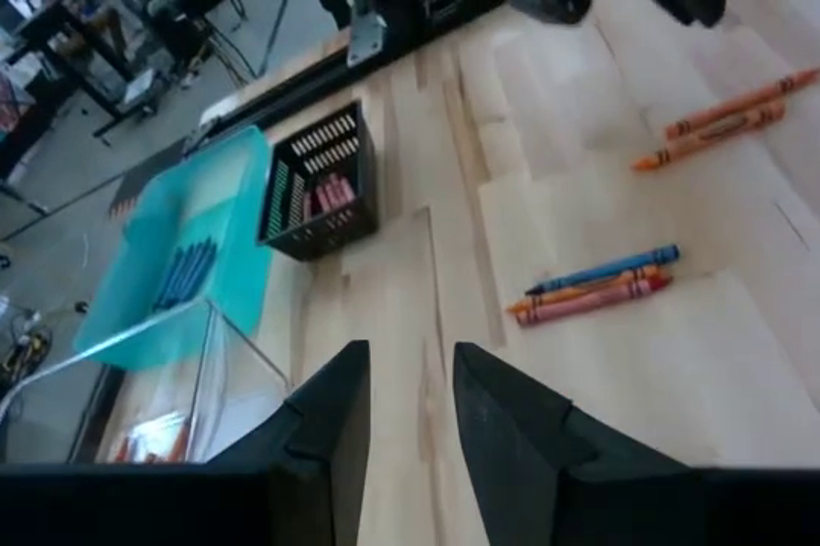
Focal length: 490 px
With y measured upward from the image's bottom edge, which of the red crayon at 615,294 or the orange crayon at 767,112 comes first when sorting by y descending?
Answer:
The orange crayon.
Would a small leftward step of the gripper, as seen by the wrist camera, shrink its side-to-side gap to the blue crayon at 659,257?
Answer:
No.
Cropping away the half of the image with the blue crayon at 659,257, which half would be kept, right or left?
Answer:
Left.
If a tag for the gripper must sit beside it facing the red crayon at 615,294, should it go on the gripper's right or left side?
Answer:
Right.
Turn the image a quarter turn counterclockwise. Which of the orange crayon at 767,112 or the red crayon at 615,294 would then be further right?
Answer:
The red crayon.
